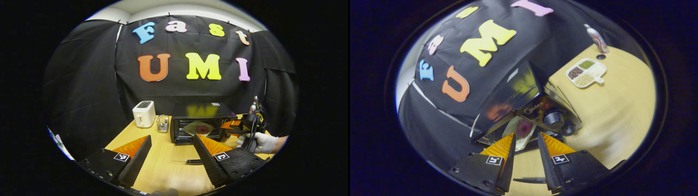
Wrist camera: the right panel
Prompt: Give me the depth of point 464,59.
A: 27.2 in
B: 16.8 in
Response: B

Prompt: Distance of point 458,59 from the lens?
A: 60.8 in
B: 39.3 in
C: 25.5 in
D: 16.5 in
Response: D

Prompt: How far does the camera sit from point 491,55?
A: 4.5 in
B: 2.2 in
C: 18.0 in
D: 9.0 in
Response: C

